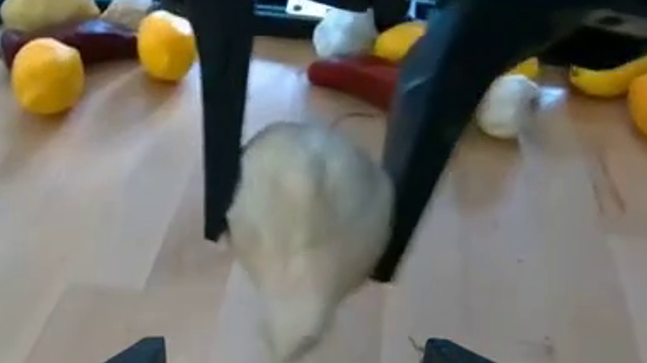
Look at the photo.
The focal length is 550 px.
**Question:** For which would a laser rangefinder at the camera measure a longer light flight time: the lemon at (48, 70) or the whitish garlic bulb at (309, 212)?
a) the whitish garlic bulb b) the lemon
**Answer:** b)

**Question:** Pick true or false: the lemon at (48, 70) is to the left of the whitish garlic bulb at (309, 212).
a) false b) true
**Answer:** b)

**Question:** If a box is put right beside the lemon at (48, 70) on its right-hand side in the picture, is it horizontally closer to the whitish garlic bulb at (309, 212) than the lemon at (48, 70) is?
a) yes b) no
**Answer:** a)

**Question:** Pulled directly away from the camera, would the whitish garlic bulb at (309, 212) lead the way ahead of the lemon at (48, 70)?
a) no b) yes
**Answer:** a)

